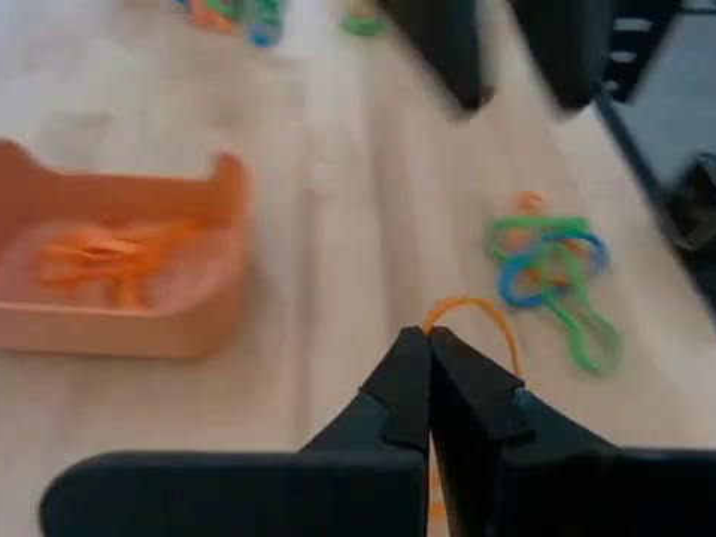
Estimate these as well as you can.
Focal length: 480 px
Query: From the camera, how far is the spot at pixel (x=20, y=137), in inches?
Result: 13.7 in
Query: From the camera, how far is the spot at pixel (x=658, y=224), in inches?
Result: 11.9 in
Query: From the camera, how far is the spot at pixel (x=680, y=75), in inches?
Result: 76.0 in
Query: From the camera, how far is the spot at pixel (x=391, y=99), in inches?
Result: 15.1 in
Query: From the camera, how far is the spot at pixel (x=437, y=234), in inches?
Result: 11.7 in
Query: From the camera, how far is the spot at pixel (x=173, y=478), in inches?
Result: 1.4 in
